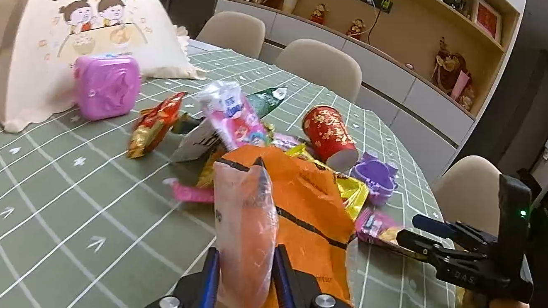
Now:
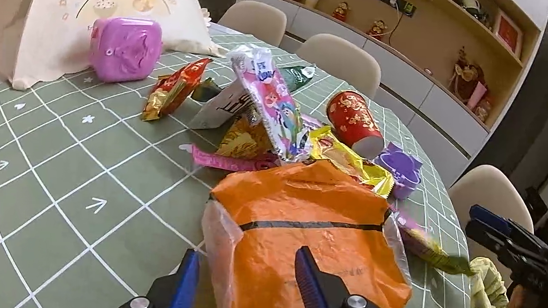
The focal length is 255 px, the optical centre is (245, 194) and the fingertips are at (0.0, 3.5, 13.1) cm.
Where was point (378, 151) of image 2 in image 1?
[353, 163]
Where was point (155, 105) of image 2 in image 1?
[139, 142]
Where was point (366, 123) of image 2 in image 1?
[338, 137]
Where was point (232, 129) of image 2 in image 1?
[208, 162]
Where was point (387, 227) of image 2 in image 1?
[350, 248]
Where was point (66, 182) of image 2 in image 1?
[67, 224]
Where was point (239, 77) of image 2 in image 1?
[209, 118]
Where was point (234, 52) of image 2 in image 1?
[203, 94]
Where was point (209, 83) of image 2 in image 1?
[186, 117]
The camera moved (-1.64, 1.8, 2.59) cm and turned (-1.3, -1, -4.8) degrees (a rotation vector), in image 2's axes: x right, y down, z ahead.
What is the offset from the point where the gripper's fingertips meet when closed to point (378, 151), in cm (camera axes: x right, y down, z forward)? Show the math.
Match in image 1: (353, 163)
Lens distortion: too large to triangulate
Estimated depth ≈ 30.0 cm
Right of the camera ≈ 17.5 cm
Down from the camera ≈ -5.7 cm
Offset = (right, down, depth) - fingertips = (17.5, -5.7, 30.0) - (0.0, 3.5, 13.1) = (17.5, -9.2, 16.9) cm
Is that point where the fingertips would close? no
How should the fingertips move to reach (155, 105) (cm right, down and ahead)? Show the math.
Match in image 1: (139, 142)
Lens distortion: too large to triangulate
Estimated depth ≈ 23.3 cm
Right of the camera ≈ -9.1 cm
Down from the camera ≈ -8.9 cm
Offset = (right, down, depth) - fingertips = (-9.1, -8.9, 23.3) - (0.0, 3.5, 13.1) = (-9.1, -12.4, 10.2) cm
Is that point where the fingertips would close? no
